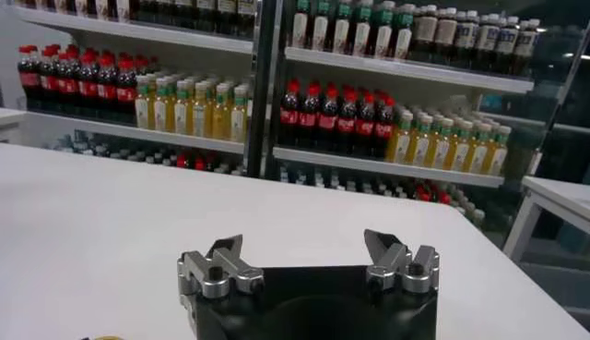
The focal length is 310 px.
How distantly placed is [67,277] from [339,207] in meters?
0.42

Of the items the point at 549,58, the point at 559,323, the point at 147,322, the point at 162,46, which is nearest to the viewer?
the point at 147,322

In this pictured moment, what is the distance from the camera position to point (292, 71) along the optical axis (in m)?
1.33

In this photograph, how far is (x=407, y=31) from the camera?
104.0cm

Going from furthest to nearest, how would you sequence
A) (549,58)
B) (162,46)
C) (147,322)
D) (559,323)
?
(162,46), (549,58), (559,323), (147,322)

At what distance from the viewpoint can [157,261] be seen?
37.8 cm

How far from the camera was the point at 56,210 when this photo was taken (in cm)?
44.8

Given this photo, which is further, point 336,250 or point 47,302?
point 336,250

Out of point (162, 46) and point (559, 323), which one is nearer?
point (559, 323)

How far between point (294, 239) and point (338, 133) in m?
0.74

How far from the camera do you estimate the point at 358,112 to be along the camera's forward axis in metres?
1.14

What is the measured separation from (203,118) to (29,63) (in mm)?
657

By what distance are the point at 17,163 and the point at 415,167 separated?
1.12 meters

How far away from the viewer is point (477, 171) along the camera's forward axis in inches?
45.80

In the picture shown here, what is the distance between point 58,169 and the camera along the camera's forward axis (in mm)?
569

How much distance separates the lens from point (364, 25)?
1.04 metres

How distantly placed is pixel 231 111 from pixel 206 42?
24.7 centimetres

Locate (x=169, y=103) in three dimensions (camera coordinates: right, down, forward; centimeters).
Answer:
(-48.2, -26.2, 113.6)

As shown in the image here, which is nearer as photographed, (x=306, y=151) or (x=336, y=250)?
(x=336, y=250)

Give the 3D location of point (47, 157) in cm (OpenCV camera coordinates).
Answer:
(-50.8, -3.2, 61.3)

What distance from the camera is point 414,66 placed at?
1.04 metres

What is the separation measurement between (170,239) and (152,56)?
3.834 ft

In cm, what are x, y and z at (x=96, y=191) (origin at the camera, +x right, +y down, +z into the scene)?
(-34.3, 3.1, 51.5)
